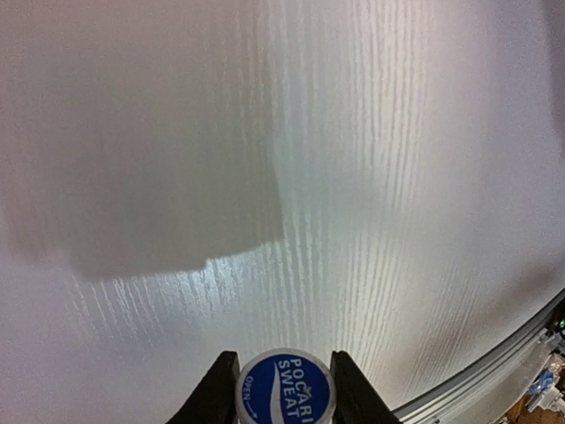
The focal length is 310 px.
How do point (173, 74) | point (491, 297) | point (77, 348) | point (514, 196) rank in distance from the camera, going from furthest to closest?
point (491, 297), point (514, 196), point (77, 348), point (173, 74)

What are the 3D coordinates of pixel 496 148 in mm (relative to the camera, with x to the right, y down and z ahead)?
(128, -37, 155)

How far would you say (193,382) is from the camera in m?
0.14

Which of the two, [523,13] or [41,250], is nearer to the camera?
[41,250]

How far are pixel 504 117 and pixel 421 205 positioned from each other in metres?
0.08

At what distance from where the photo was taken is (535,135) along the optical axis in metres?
0.17

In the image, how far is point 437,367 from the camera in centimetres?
23.8

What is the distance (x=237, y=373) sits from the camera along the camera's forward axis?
9.0 cm

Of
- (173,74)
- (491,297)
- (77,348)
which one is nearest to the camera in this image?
(173,74)

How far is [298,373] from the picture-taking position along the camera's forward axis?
8.1 centimetres

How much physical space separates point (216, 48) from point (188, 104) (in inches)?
0.80

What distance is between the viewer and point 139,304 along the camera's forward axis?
11.3 cm

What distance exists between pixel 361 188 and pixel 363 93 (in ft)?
0.13

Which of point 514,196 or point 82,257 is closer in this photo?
point 82,257

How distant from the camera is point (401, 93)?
0.387 feet

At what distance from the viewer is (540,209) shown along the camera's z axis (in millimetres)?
208

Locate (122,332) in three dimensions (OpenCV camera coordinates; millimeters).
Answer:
(-68, 52, 115)

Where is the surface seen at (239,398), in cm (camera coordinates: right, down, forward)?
(-1.2, 5.0, 7.3)

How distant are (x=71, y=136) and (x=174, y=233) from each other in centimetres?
5.0

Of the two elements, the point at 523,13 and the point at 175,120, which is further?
the point at 523,13

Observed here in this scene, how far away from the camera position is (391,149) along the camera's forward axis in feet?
0.42

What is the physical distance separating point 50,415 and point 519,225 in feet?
1.14

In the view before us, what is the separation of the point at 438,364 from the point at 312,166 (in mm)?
233
